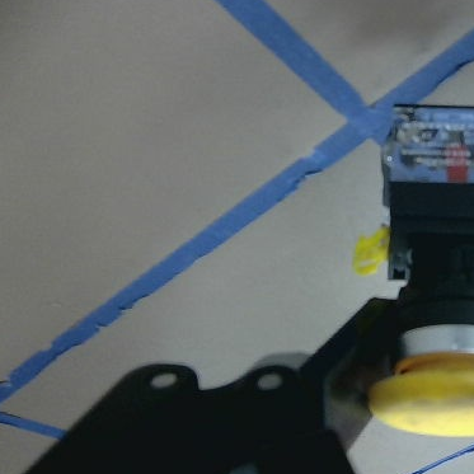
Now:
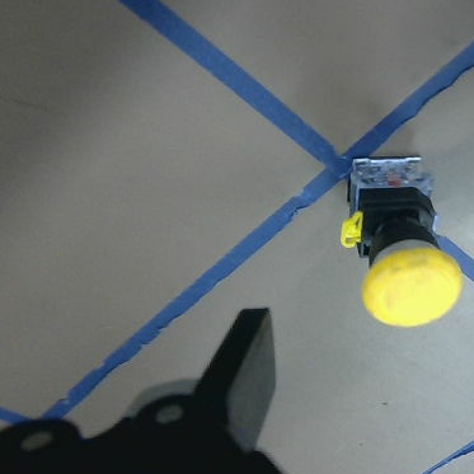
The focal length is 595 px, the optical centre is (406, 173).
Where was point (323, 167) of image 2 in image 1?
[344, 121]
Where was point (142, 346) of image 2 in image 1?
[102, 327]
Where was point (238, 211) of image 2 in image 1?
[225, 173]
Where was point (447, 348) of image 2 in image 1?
out of view
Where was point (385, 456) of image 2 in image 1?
[389, 451]
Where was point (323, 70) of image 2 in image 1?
out of view
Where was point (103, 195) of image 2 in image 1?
[39, 140]
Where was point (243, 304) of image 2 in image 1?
[229, 286]
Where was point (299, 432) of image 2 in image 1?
hidden
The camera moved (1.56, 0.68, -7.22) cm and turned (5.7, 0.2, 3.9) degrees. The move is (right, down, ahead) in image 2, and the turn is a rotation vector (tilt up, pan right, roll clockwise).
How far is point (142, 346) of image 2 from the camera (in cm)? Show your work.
In image 1: (102, 327)
Lens distortion: small
Corrected for the turn = (102, 327) rotated by (-5.7, -0.2, -3.9) degrees = (103, 414)
Shift in y = 414 - 346 = 68 px
Pixels from centre = 414 - 173 = 241 px
Depth = (focal length * move down - pixels from centre * move ahead) / shift = (595 * 0.68 - 241 * (-7.22)) / 68 = (404.6 - (-1740.02)) / 68 = 2144.62 / 68 = 31.5 cm
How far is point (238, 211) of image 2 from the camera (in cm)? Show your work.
In image 1: (225, 173)
Lens distortion: small
Corrected for the turn = (225, 173) rotated by (-5.7, -0.2, -3.9) degrees = (224, 245)
Shift in y = 245 - 211 = 34 px
Pixels from centre = 245 - 173 = 72 px
Depth = (focal length * move down - pixels from centre * move ahead) / shift = (595 * 0.68 - 72 * (-7.22)) / 34 = (404.6 - (-519.84)) / 34 = 924.44 / 34 = 27.2 cm
